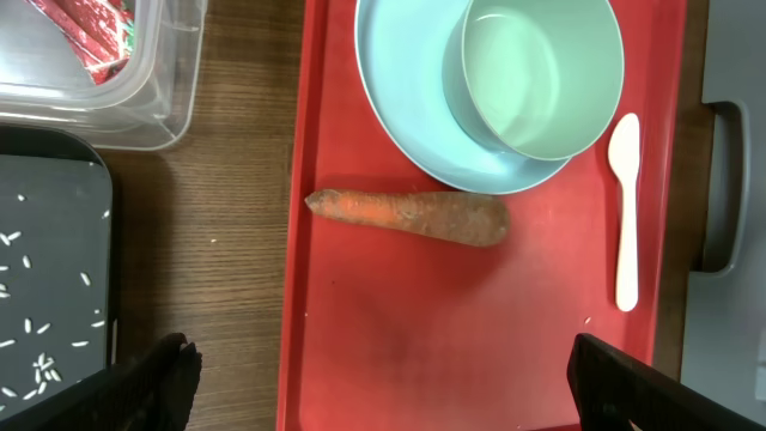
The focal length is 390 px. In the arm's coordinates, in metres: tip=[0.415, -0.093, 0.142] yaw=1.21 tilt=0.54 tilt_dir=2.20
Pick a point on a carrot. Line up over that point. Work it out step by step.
Carrot: at (407, 218)
Going straight down, the gripper lands at: (304, 267)
Gap right in the picture: about 0.059 m
Gap up in the picture: about 0.032 m
Picture right, in the arm's axes = (cos(yaw), sin(yaw)) = (cos(1.21), sin(1.21)) = (0.353, 0.936)
Picture up, in the arm's axes = (-sin(yaw), cos(yaw)) = (-0.936, 0.353)
Move = gap right * picture right + gap up * picture up = 0.059 * (0.353, 0.936) + 0.032 * (-0.936, 0.353) = (-0.009, 0.067) m
Goal = tip + move = (0.415, -0.093) + (-0.009, 0.067) = (0.406, -0.026) m
Length of the move = sqrt((-0.009)^2 + 0.067^2) = 0.068 m
Lined up before moving (within 0.02 m)? 0.068 >= 0.02, so no
